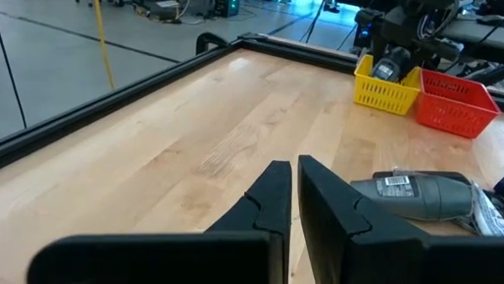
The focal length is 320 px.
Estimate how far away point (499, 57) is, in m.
0.979
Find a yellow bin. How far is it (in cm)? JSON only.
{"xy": [382, 95], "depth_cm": 54.6}
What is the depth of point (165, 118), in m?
0.450
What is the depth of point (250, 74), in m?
0.651
